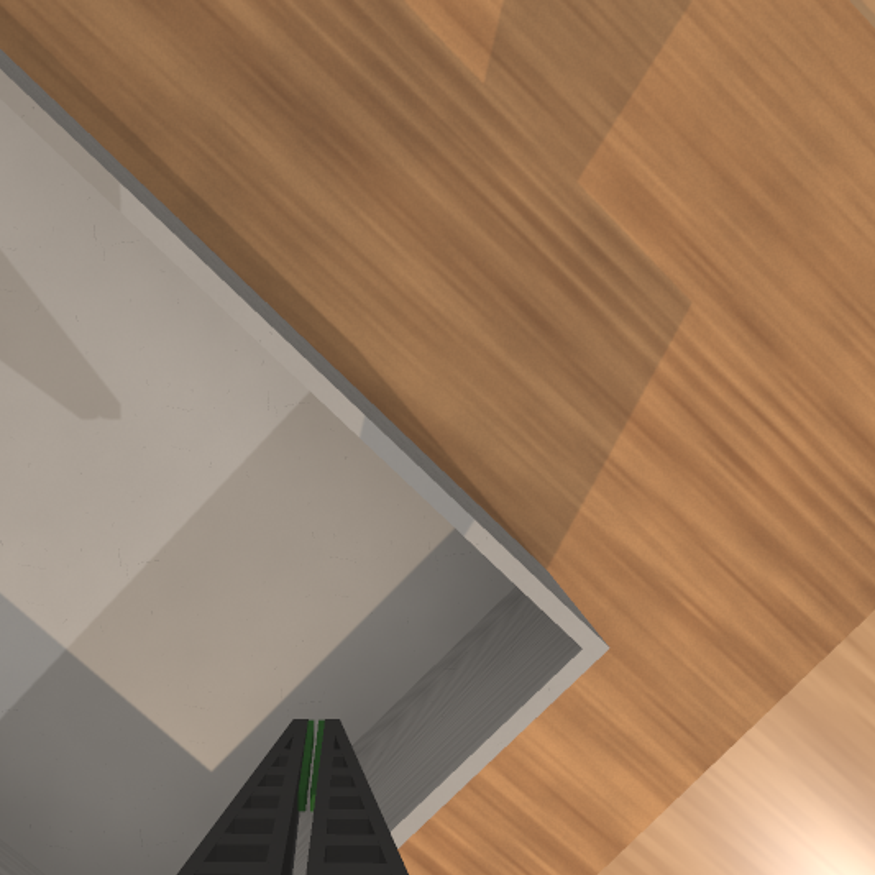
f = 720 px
| Gripper-view vertical move to the bin at 79,503 | Up |
| finger alignment to the spot at pixel 874,143 | Right: 157 millimeters / up: 144 millimeters |
| shift to point the jaws at the spot at pixel 455,434 | Right: 39 millimeters / up: 60 millimeters |
| required TCP move to reach the spot at pixel 829,473 | Right: 154 millimeters / up: 48 millimeters / forward: 61 millimeters |
| forward gap from the jaw tips along the gripper's pointing direction to the bin at 79,503 | 55 millimeters |
| the spot at pixel 874,143 camera depth | 206 millimeters |
